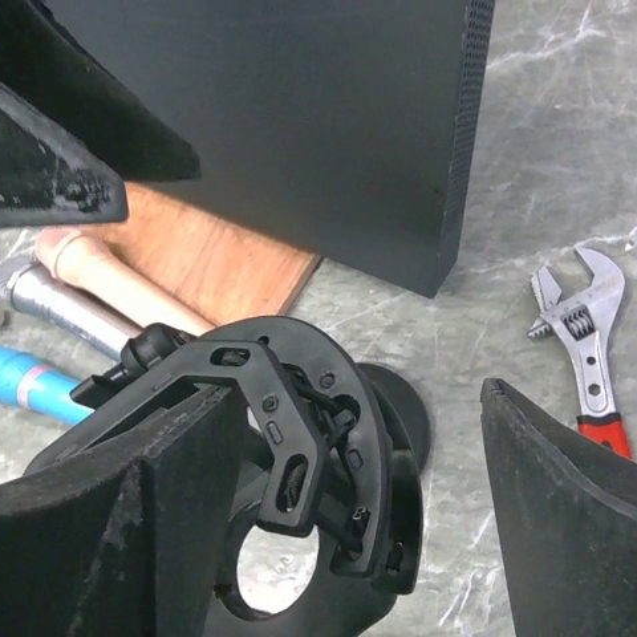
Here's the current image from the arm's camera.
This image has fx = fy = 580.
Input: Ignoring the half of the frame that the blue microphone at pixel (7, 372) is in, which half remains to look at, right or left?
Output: right
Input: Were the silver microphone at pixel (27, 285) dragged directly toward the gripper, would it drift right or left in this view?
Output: right
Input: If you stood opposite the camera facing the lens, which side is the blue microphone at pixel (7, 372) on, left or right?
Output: right
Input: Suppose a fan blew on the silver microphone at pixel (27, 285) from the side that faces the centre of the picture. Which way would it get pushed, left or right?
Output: left
